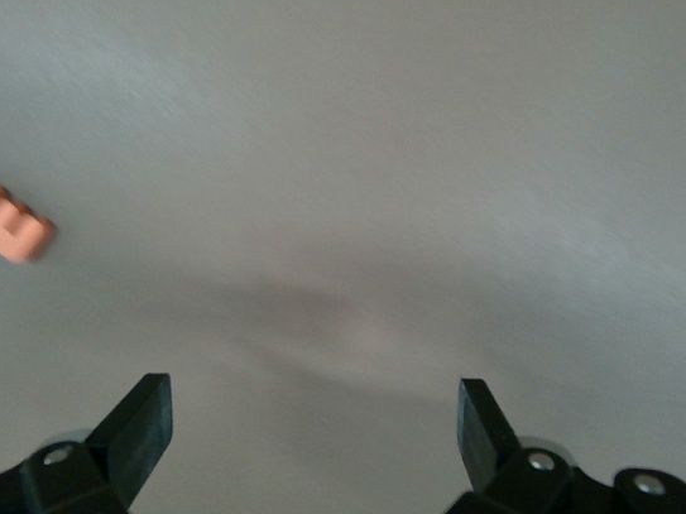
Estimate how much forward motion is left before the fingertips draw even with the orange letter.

Approx. 3.7 centimetres.

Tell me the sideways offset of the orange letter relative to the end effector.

Left: 12.9 centimetres.

